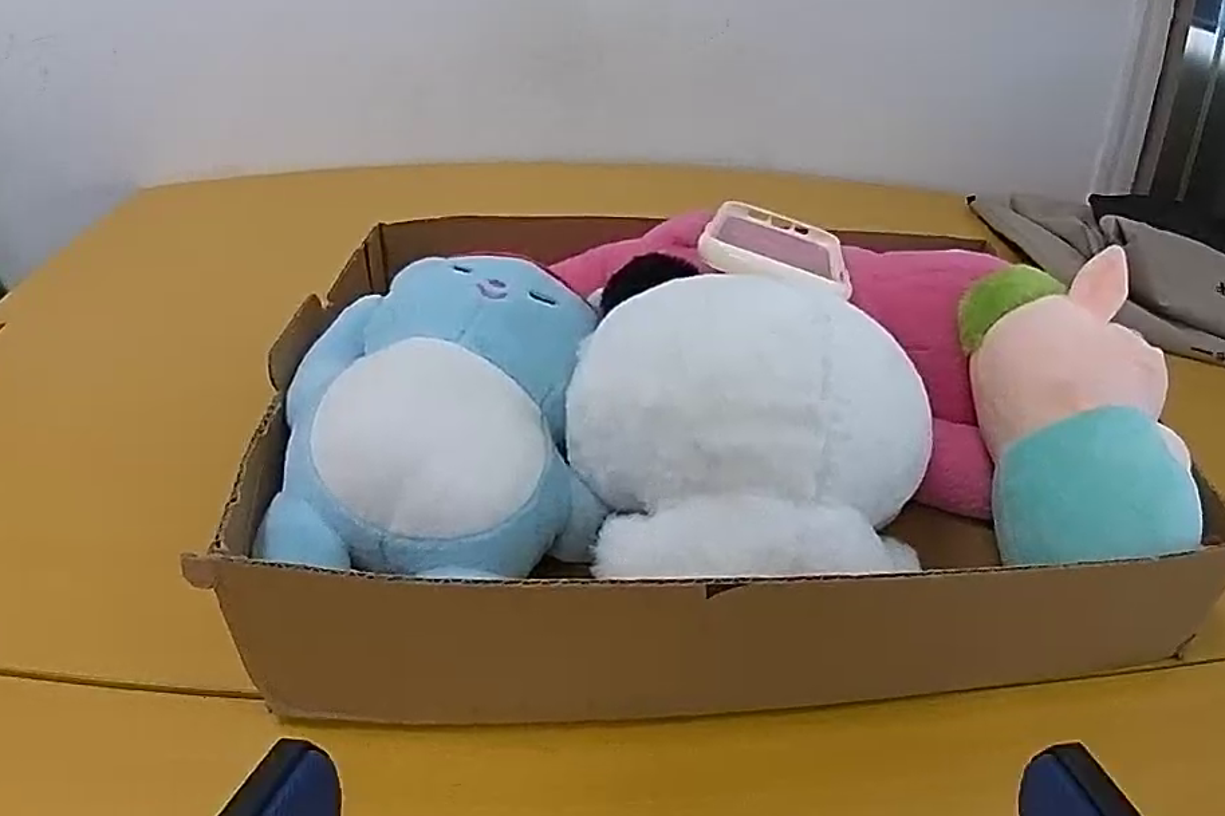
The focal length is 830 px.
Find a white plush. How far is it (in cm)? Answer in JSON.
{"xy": [747, 425], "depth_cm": 30.4}
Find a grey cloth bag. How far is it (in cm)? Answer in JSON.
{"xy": [1194, 304], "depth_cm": 70.5}
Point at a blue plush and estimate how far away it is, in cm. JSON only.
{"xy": [426, 408], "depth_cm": 31.2}
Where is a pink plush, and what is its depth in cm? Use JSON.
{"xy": [910, 292], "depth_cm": 44.6}
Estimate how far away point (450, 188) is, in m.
0.841
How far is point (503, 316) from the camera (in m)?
0.344
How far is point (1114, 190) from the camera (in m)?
1.023
